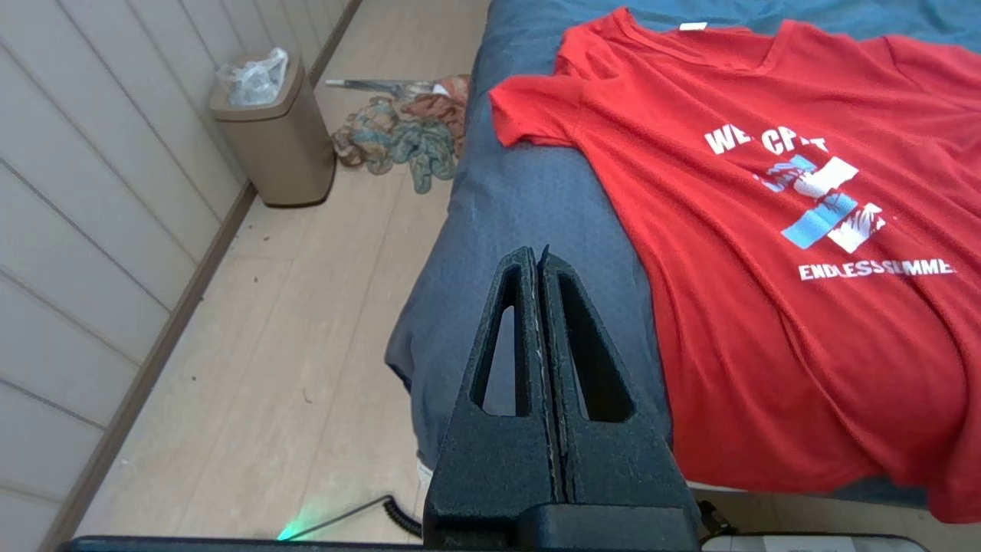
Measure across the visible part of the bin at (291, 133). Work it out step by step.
Real size ≈ 22.8 cm
Edge pixels: (237, 159), (322, 119)
Size in pixels = √((322 - 237)² + (159 - 119)²) = 94 px
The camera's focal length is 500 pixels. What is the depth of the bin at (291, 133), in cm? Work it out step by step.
Depth = focal length · real size / size in pixels = 500 · 22.8 / 94 = 121.3 cm
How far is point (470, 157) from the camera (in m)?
0.537
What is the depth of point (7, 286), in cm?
78.3
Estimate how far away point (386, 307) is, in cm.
114.5
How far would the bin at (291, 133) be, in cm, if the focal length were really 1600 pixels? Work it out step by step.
Depth = focal length · real size / size in pixels = 1600 · 22.8 / 94 = 388.1 cm
